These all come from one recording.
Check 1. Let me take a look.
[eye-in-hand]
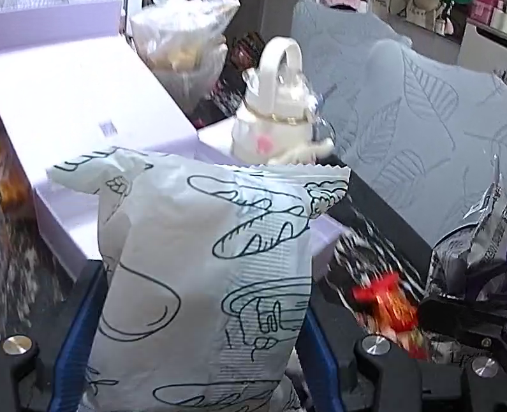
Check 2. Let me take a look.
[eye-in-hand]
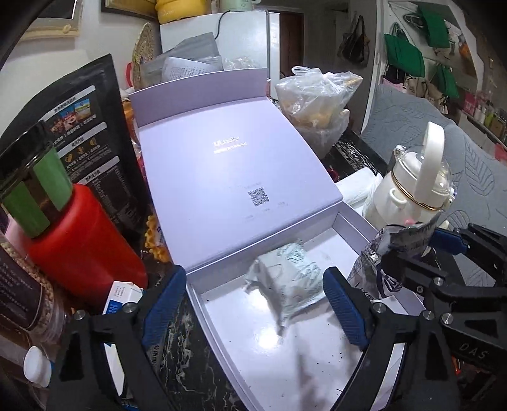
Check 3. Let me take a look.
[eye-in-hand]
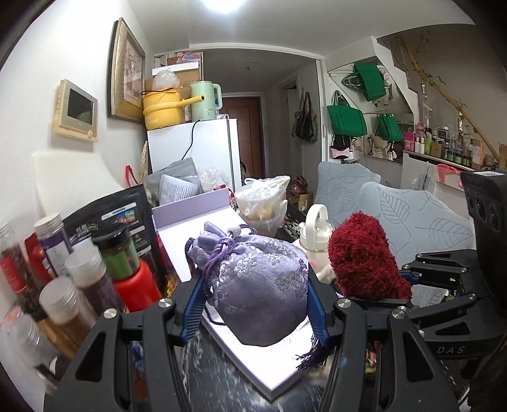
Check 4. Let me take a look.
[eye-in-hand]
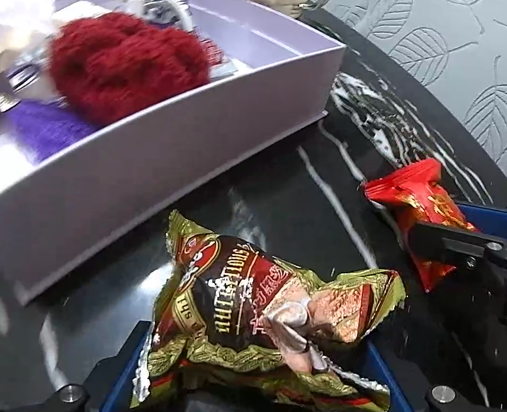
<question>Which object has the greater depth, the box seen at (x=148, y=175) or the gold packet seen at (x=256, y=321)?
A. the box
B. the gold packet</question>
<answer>A. the box</answer>
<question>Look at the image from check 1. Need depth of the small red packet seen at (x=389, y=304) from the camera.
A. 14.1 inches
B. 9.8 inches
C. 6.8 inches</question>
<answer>A. 14.1 inches</answer>
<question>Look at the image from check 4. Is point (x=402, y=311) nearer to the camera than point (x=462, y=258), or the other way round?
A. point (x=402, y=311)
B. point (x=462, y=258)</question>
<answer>B. point (x=462, y=258)</answer>
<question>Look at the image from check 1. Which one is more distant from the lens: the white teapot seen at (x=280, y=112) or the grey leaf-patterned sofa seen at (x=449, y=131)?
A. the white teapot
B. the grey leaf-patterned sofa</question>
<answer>B. the grey leaf-patterned sofa</answer>
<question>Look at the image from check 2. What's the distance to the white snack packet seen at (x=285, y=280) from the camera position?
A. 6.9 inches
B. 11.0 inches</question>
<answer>A. 6.9 inches</answer>
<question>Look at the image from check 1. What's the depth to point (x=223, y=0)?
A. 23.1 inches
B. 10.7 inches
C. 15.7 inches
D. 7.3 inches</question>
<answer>A. 23.1 inches</answer>
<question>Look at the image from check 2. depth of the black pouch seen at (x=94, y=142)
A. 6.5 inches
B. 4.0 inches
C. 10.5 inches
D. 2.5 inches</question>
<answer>A. 6.5 inches</answer>
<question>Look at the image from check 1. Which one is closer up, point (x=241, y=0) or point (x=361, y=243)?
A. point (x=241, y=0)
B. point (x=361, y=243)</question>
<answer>B. point (x=361, y=243)</answer>
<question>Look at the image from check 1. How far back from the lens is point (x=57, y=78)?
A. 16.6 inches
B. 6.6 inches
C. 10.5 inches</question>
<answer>A. 16.6 inches</answer>
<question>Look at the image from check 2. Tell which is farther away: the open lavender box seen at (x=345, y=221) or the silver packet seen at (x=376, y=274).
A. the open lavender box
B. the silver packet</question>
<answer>A. the open lavender box</answer>
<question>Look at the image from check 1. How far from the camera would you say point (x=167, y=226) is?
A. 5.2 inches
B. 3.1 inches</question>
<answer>B. 3.1 inches</answer>
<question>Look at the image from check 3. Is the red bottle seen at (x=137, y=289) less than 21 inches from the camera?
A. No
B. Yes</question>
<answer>B. Yes</answer>
